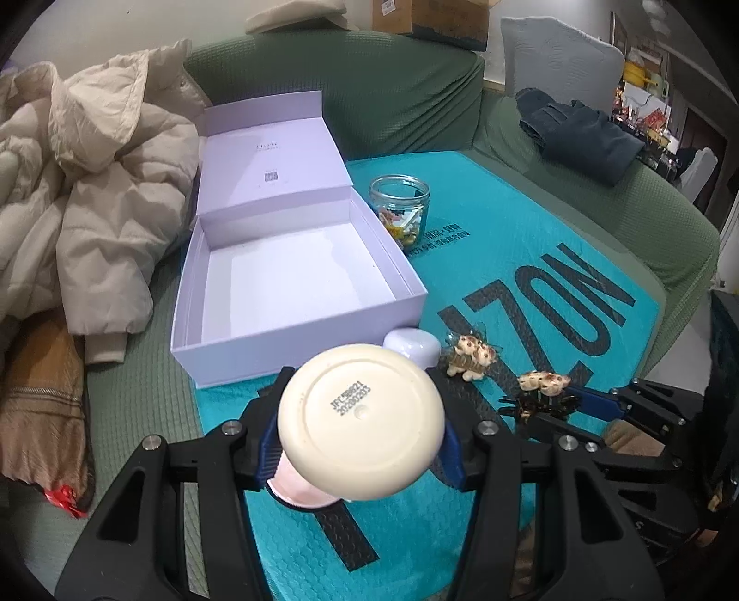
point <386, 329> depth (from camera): 25.0 centimetres
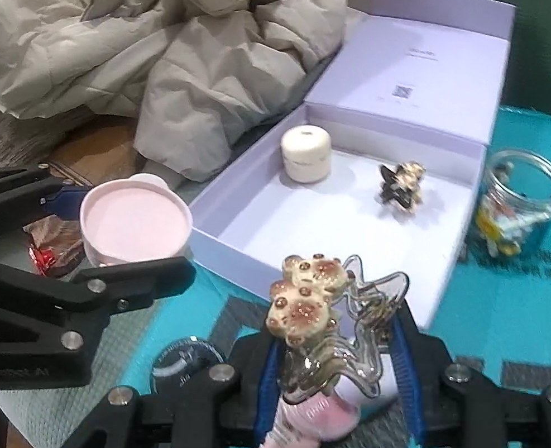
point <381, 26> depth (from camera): 43.2 centimetres
